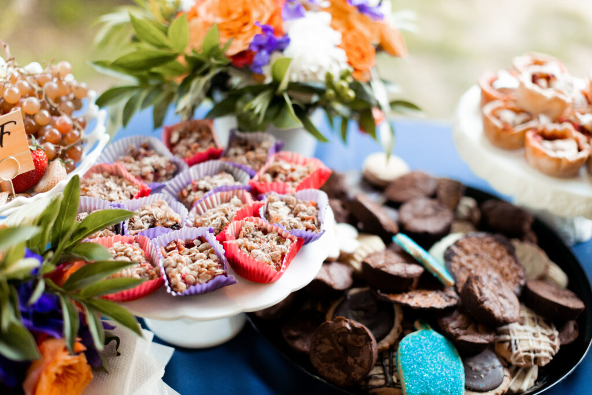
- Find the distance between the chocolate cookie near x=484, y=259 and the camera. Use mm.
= 562
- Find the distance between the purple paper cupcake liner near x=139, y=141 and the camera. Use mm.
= 556
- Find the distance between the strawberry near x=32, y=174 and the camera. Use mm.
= 462
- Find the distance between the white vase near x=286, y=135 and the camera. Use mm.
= 636
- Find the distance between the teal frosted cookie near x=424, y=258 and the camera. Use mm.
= 527
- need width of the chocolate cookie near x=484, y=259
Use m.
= 0.070
